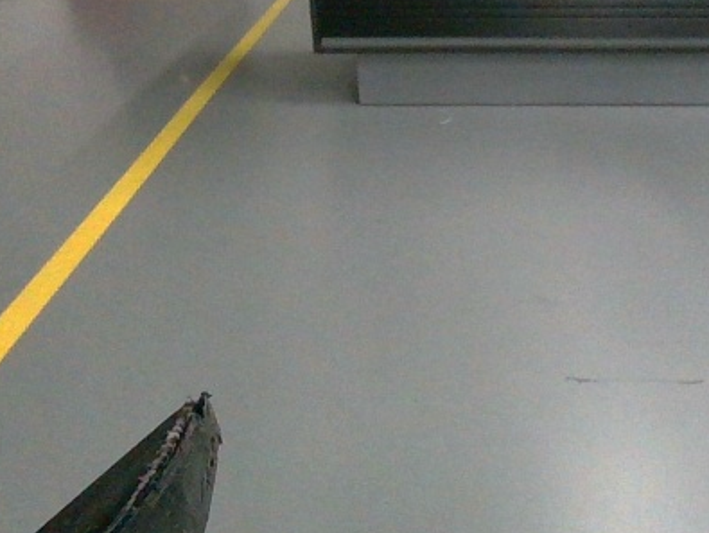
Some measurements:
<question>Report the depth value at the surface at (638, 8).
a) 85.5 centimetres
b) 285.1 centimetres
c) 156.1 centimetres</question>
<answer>c)</answer>
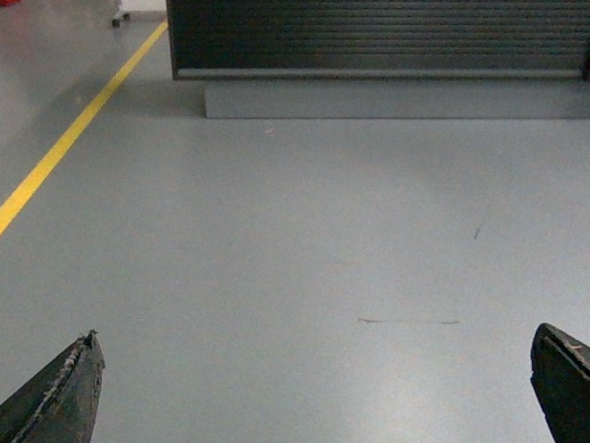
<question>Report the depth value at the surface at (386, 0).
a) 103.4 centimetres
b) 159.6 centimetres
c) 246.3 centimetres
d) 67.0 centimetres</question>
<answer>b)</answer>
